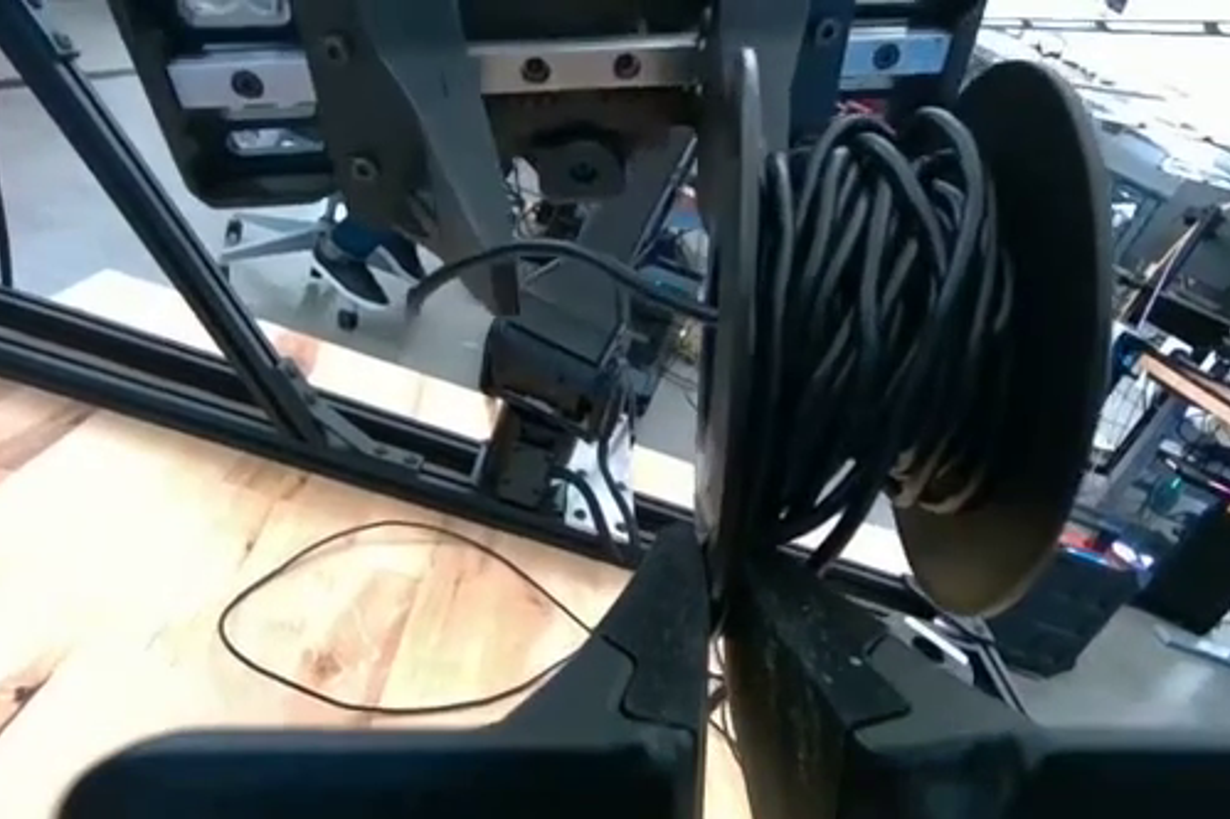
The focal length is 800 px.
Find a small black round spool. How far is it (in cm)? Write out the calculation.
Position in the image: (979, 551)
Endpoints: (977, 612), (1053, 75)
Apparent span = sqrt((1053 - 977)^2 + (612 - 75)^2) = 542 px
True span: about 6.9 cm
Distance from the camera = focal length * true span / apparent span = 800 * 6.9 / 542 = 10.2 cm
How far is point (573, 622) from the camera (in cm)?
48.5
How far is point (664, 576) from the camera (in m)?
0.088
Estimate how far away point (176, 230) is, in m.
0.451
